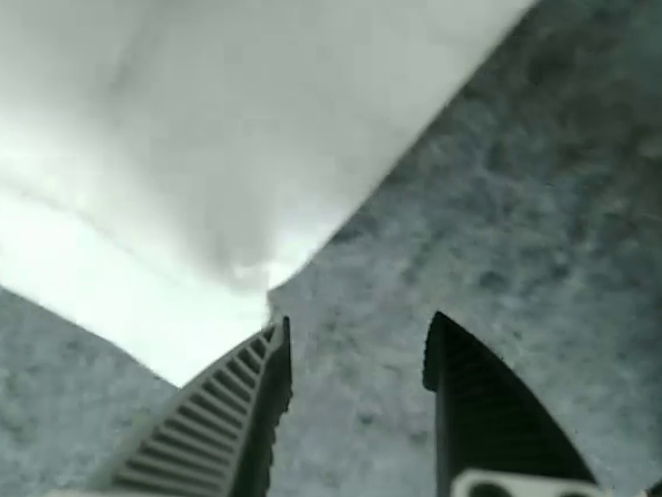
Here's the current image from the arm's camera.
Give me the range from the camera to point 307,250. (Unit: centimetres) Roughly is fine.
Approximately 16 cm.
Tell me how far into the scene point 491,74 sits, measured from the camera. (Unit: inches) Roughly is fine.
Approximately 6 in.
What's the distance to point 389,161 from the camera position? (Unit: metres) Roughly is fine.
Approximately 0.15 m.
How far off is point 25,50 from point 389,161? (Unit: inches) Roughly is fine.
Approximately 4 in.
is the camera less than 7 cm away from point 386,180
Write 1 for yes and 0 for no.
0
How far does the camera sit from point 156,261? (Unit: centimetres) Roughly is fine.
Approximately 15 cm.
